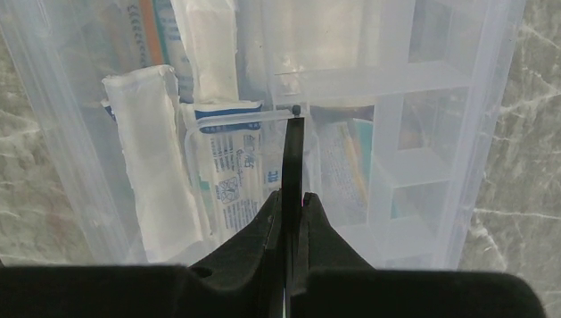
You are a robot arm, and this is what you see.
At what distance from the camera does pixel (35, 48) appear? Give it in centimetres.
The camera is 12.1cm from pixel (35, 48).
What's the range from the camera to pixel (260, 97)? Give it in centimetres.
It's about 15.1cm away.
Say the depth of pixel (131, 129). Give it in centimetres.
14.5cm.
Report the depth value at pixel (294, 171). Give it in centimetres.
It's roughly 12.5cm from the lens.
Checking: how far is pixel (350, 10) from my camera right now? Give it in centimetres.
Somewhere near 25.2cm.
